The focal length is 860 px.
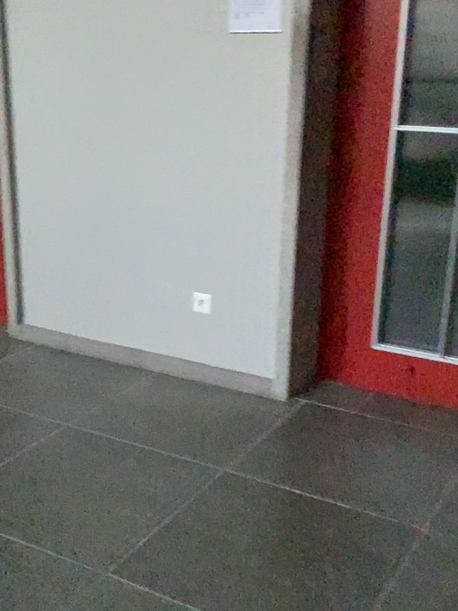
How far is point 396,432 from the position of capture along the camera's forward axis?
322 cm

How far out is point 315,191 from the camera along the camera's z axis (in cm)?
346

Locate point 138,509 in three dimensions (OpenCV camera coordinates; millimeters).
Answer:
(-280, 632, 2627)

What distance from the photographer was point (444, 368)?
3.42 metres

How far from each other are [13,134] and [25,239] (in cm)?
48

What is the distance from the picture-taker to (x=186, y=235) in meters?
3.54

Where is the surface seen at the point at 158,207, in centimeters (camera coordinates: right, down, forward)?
(-29, -41, 356)

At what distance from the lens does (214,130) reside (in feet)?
11.0

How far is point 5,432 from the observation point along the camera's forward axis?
3.09 meters

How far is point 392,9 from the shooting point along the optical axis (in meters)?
3.15

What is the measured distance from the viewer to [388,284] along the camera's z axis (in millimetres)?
3460

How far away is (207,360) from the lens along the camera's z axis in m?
3.64

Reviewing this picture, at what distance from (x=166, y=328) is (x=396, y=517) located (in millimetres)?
1428

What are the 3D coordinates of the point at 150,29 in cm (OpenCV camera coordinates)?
(-31, -108, 337)

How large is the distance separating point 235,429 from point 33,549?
102cm

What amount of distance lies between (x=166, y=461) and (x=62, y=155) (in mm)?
1525
